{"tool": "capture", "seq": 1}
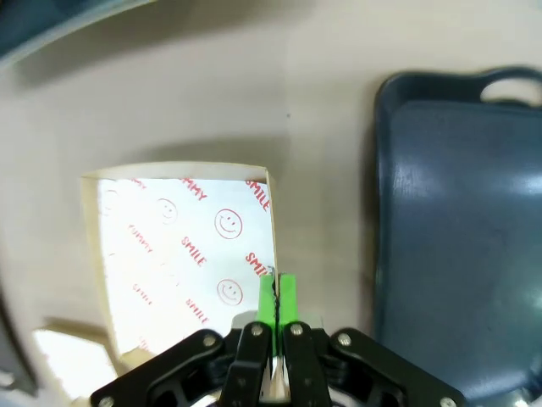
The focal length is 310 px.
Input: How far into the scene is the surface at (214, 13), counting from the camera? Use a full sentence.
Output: Seen from the camera, the surface at (214, 13) lies at a depth of 21.4 cm.
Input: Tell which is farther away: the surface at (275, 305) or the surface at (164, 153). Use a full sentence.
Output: For the surface at (275, 305) versus the surface at (164, 153), the deeper object is the surface at (164, 153).
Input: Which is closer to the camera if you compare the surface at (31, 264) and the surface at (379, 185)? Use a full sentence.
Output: Out of the surface at (31, 264) and the surface at (379, 185), closest to the camera is the surface at (379, 185).
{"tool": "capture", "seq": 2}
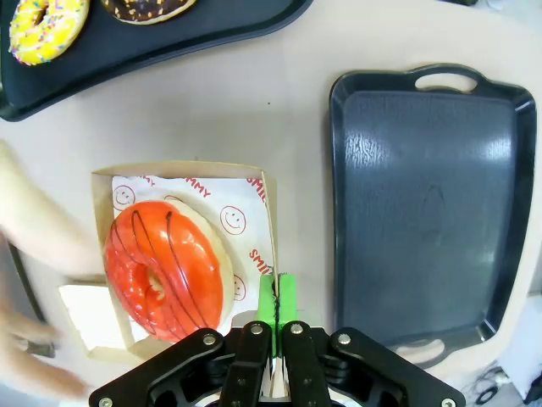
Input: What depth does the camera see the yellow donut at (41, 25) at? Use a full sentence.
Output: The camera depth at the yellow donut at (41, 25) is 24.1 cm.
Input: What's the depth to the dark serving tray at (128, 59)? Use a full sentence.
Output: As far as I can tell, the dark serving tray at (128, 59) is 29.6 cm from the camera.
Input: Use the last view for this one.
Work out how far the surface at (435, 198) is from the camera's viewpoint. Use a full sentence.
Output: Relative to the camera, the surface at (435, 198) sits at a depth of 33.7 cm.
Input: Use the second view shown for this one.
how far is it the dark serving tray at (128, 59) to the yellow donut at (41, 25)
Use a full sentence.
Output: The yellow donut at (41, 25) lies at a distance from the dark serving tray at (128, 59) of about 13.1 cm.
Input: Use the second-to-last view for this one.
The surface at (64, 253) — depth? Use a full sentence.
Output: The z-distance from the camera to the surface at (64, 253) is 27.8 cm.
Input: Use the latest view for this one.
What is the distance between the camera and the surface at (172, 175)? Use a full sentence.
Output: The surface at (172, 175) appears at a camera distance of 16.5 cm.
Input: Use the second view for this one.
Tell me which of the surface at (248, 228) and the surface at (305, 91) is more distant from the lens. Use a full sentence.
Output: Comparing the surface at (305, 91) and the surface at (248, 228), the more distant object is the surface at (305, 91).
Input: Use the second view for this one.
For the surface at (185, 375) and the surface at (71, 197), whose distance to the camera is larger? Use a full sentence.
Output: Measured from the camera, the farther of the surface at (185, 375) and the surface at (71, 197) is the surface at (71, 197).
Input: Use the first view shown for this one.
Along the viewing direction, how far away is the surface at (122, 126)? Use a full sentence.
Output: The distance from the camera to the surface at (122, 126) is 24.2 cm.
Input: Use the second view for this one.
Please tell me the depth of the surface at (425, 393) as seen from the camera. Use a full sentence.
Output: Seen from the camera, the surface at (425, 393) lies at a depth of 6.6 cm.
